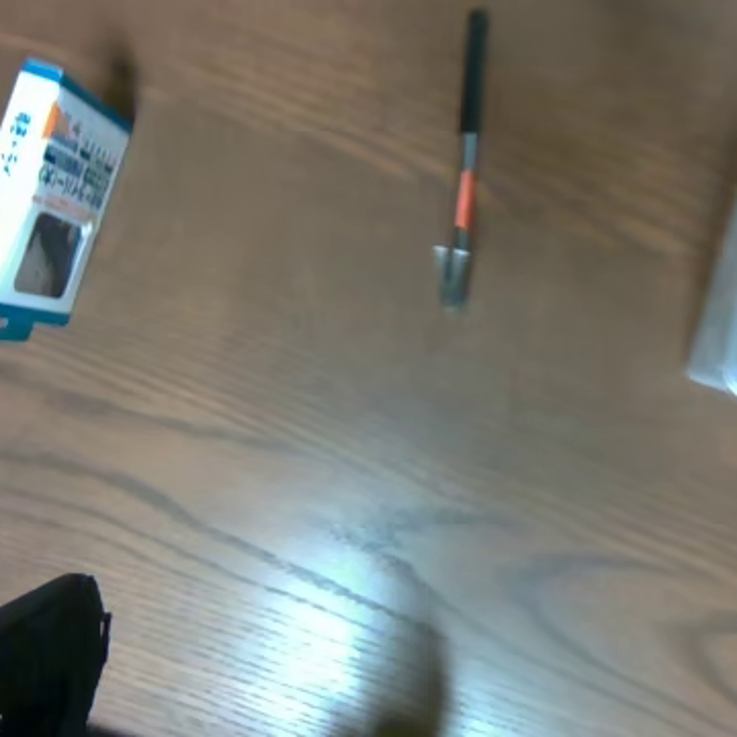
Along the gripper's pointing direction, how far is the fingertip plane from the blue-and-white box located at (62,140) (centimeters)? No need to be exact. 30
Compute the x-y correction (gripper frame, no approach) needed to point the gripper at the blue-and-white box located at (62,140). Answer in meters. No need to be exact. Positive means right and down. [-0.22, -0.03]
